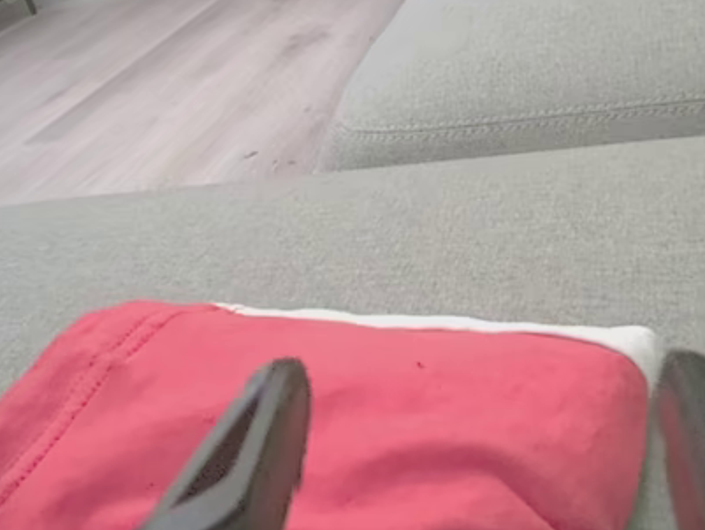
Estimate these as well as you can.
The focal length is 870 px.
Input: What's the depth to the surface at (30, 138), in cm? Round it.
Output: I'd say 193 cm.
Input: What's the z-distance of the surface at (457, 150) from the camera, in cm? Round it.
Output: Roughly 61 cm.
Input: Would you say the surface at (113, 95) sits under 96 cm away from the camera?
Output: Nope.
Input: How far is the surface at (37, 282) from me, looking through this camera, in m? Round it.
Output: The depth is 0.42 m.
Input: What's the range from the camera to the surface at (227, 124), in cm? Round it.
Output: Around 174 cm.
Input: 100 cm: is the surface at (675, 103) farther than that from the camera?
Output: Nope.
